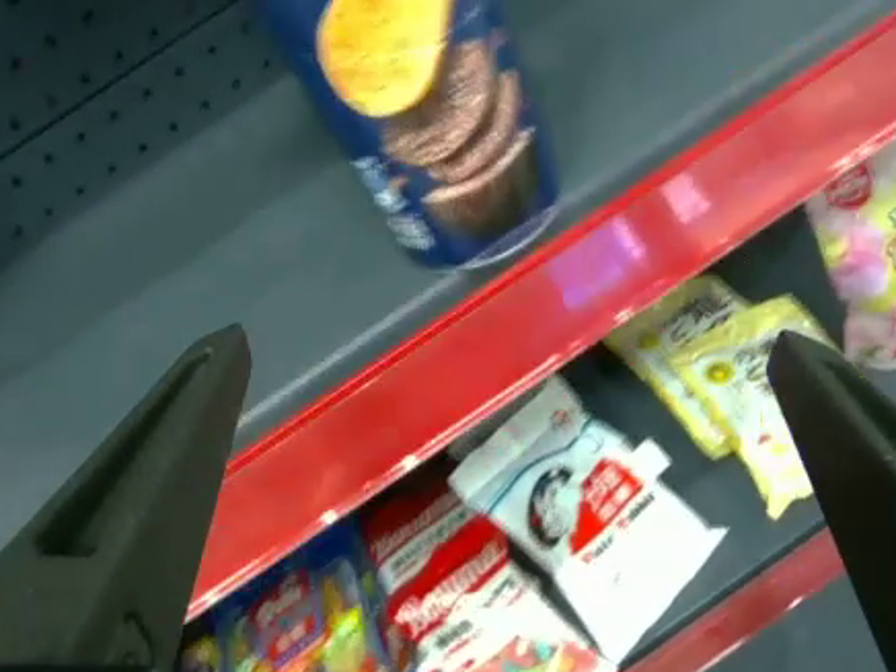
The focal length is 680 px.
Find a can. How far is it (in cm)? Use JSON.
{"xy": [407, 64], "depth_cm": 18.5}
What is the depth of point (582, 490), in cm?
59.1
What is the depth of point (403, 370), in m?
0.235
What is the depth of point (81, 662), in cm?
6.8
